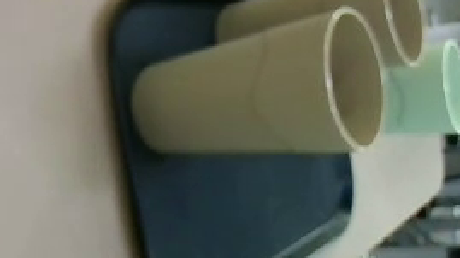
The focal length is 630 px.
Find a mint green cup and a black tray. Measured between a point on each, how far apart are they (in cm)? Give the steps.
Mint green cup: pixel (430, 99), depth ≈ 53.0 cm
Black tray: pixel (224, 222), depth ≈ 50.8 cm
Gap in the image plane ≈ 20.9 cm
Depth gap = 53.0 - 50.8 = 2.2 cm
Straight-line distance = √(gap in the image plane² + depth gap²) = √(20.9² + 2.2²) = 21.0 cm
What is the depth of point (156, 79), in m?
0.42
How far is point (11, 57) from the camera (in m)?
0.36
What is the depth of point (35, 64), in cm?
37.0
